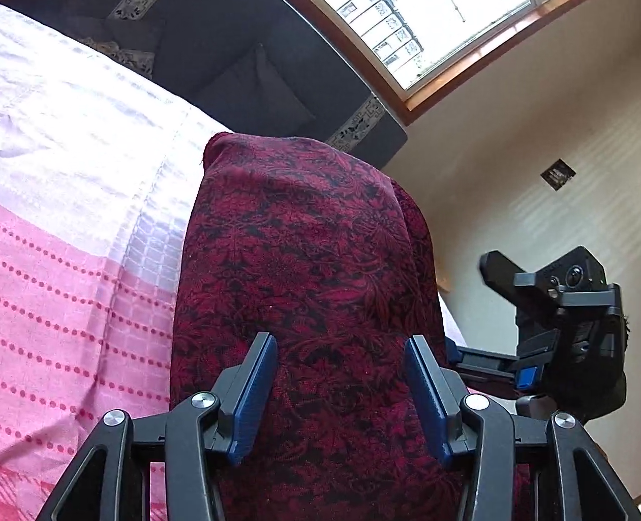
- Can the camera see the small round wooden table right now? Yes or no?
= No.
- Where in the image do you see a dark sofa, and how far from the camera (in cm)?
= (217, 42), 84.3 cm
- What is the distance between the camera and the spot at pixel (443, 97), in cm? Leave out the unit.
= 139.7
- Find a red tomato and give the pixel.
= Not in frame.
